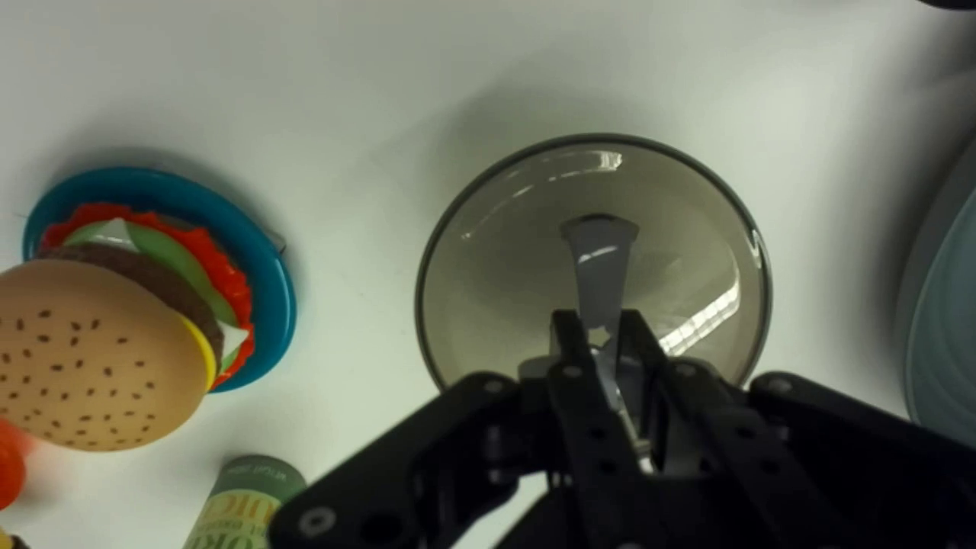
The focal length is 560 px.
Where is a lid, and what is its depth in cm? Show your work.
Position in the image: (549, 263)
Edges: (421, 262), (769, 258)
Span in the image = √((769 − 421)² + (262 − 258)²) = 348 px
Real span ≈ 10.8 cm
Distance from the camera = focal length × real span / span in the image = 560 × 10.8 / 348 = 17.4 cm
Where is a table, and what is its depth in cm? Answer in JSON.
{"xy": [358, 229], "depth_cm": 21.7}
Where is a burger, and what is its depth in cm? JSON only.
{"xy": [100, 343], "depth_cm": 16.2}
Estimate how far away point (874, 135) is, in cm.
20.2
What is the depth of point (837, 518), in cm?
7.6
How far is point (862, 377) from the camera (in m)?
0.257
